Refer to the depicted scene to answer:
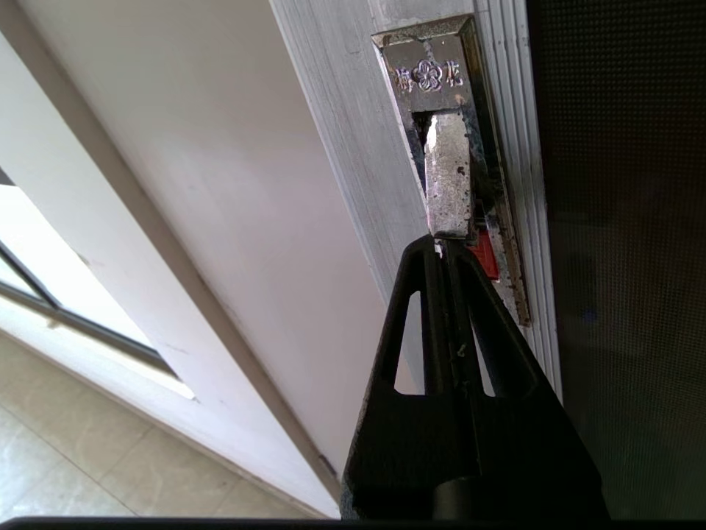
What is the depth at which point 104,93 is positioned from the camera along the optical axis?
668 mm

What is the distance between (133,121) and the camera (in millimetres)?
671

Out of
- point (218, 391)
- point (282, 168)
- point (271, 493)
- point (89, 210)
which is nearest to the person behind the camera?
point (282, 168)

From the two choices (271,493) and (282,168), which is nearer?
(282,168)

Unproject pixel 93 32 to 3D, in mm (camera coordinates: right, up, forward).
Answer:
(-301, 272, 584)

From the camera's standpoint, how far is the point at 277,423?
3.775 ft

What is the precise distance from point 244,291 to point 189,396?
0.846 m

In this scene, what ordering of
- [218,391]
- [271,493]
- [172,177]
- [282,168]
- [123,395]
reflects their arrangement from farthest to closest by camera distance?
[123,395] → [271,493] → [218,391] → [172,177] → [282,168]

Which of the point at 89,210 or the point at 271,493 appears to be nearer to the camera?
the point at 89,210

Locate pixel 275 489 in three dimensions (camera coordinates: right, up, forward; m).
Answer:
(-0.269, -0.786, 1.694)

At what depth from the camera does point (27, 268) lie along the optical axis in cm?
206.0

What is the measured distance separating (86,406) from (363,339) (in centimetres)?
228.4

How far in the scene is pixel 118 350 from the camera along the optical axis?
1.847m

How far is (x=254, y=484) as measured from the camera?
1.819m

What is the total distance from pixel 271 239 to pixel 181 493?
1.650 metres

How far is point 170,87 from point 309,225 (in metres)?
0.221

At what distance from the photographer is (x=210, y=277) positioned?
882mm

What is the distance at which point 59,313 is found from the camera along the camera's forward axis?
2.214 metres

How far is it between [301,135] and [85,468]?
2245 millimetres

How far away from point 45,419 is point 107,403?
1.084 ft

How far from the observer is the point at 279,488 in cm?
168.4

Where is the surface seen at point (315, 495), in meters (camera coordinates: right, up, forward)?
(-0.109, -0.692, 1.436)

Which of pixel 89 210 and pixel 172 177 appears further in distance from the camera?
pixel 89 210
